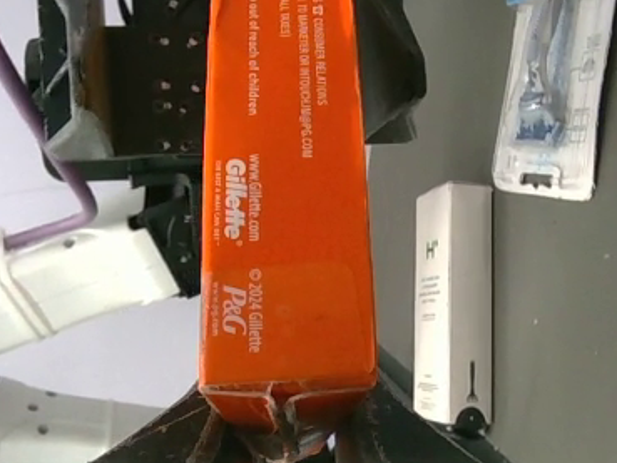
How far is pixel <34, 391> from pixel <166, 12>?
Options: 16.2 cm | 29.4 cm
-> 29.4 cm
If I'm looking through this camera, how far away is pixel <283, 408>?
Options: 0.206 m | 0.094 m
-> 0.094 m
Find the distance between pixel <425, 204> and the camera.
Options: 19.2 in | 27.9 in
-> 19.2 in
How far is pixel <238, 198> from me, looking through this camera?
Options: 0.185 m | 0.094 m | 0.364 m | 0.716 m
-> 0.094 m
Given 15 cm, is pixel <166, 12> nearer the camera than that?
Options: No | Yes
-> No
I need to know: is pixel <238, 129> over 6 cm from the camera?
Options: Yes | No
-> Yes
